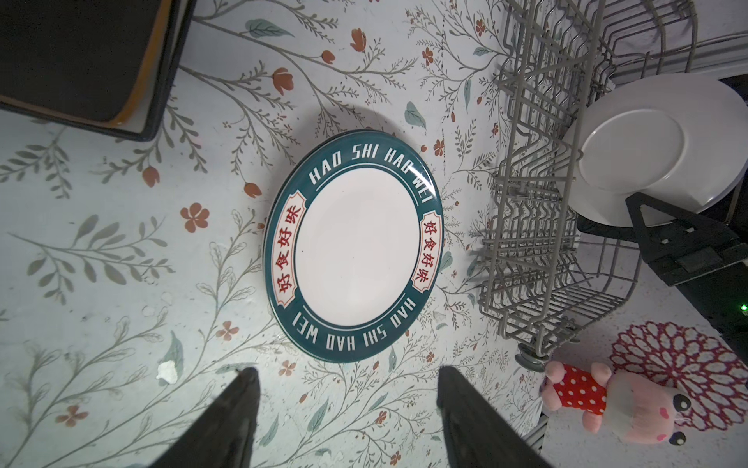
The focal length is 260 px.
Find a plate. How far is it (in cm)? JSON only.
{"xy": [354, 234], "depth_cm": 21.9}
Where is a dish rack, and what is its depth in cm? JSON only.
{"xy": [575, 49], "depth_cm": 37.1}
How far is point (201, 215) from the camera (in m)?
0.16
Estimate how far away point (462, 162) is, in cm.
29.0
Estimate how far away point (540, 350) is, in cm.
27.2
